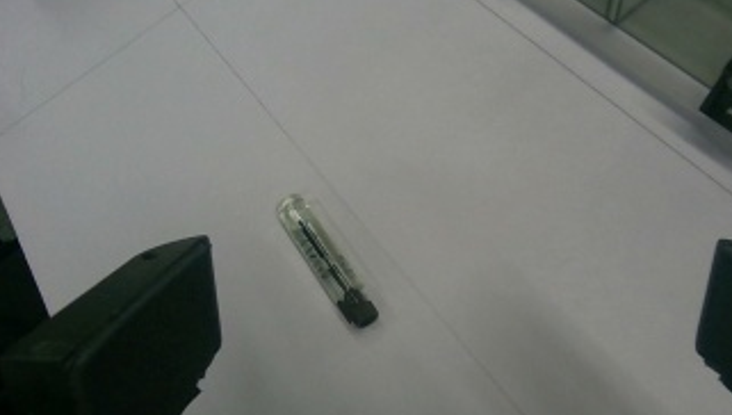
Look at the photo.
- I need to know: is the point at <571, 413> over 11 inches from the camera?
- nope
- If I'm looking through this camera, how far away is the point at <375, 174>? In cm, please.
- 17.7 centimetres
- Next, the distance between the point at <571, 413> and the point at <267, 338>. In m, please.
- 0.096 metres
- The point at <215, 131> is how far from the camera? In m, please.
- 0.204 metres
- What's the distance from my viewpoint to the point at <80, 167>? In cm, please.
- 21.4 centimetres
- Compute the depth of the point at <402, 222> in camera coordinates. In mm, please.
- 167 millimetres
